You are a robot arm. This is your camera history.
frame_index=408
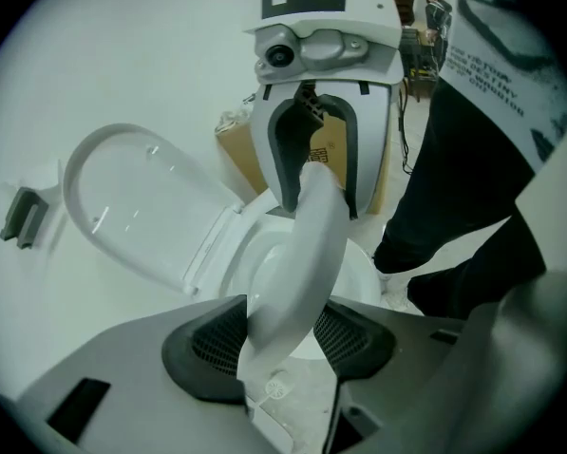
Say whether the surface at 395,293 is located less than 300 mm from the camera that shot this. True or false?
false
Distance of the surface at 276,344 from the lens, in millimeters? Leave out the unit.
70
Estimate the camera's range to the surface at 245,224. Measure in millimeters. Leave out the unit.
496
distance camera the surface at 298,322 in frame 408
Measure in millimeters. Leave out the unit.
72
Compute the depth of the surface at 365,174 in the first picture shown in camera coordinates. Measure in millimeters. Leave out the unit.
81
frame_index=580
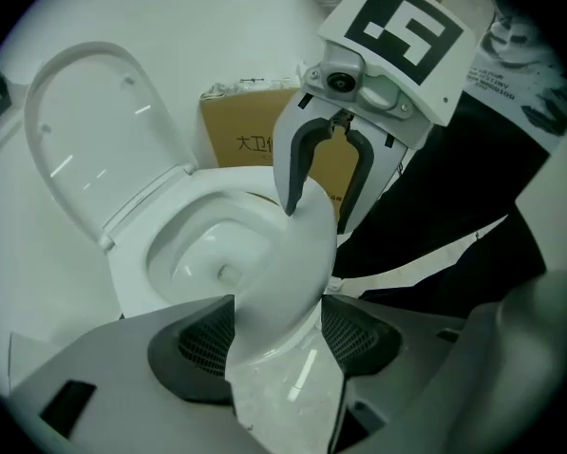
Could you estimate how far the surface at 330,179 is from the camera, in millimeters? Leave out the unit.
646
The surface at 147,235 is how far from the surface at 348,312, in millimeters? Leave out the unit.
405
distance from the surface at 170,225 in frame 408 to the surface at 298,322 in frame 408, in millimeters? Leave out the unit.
474
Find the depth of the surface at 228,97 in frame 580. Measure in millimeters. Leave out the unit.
498
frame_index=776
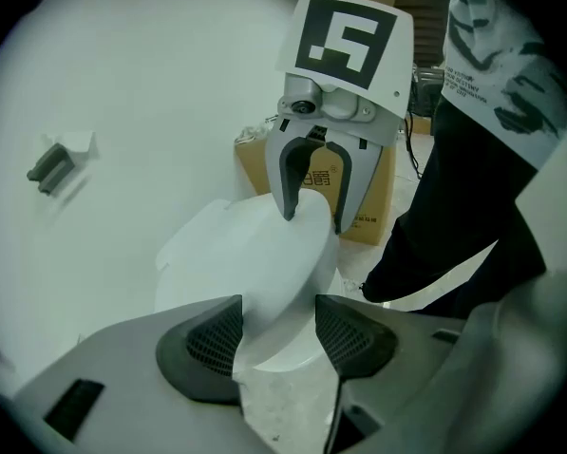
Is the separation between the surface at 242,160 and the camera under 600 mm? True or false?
false
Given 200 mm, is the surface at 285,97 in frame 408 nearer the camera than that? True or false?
true
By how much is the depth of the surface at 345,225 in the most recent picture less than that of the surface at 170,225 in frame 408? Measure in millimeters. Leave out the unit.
239
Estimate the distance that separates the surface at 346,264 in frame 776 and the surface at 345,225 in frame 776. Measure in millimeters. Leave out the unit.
727
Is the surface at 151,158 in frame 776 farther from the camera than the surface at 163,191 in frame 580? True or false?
true
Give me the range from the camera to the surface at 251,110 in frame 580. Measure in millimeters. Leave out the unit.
518
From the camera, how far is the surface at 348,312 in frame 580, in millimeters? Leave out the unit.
64
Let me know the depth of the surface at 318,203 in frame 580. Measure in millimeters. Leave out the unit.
160
